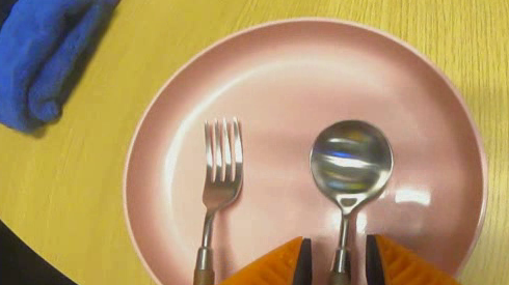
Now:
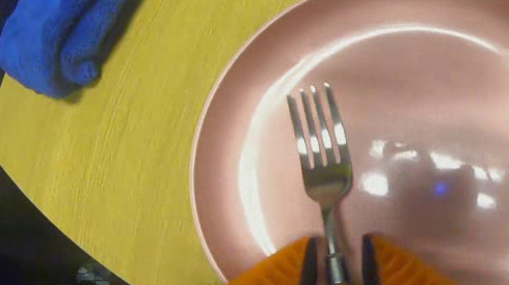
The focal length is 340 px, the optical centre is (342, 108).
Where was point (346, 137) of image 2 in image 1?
[243, 155]
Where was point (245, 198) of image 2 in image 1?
[168, 209]
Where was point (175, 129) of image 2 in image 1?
[118, 156]
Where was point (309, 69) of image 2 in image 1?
[215, 104]
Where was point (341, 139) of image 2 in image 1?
[238, 157]
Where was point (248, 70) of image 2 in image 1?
[168, 106]
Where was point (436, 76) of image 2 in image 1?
[314, 103]
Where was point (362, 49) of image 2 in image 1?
[256, 85]
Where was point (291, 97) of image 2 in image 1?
[201, 127]
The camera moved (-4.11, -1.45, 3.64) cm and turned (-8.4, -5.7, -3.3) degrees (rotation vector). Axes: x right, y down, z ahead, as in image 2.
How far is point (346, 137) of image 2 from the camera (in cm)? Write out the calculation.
In image 1: (243, 155)
Lens distortion: too large to triangulate
Depth: about 16.0 cm
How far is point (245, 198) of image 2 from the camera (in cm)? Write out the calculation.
In image 1: (168, 209)
Lens distortion: too large to triangulate
Depth: about 15.7 cm
